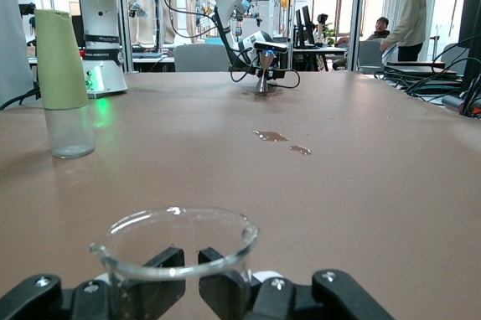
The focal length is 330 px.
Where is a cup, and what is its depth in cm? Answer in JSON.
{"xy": [189, 242], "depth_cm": 14.6}
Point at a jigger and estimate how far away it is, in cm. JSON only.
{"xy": [267, 54], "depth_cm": 106.5}
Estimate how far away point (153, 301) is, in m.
0.10
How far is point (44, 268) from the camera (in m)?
0.29
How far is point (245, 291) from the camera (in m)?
0.11
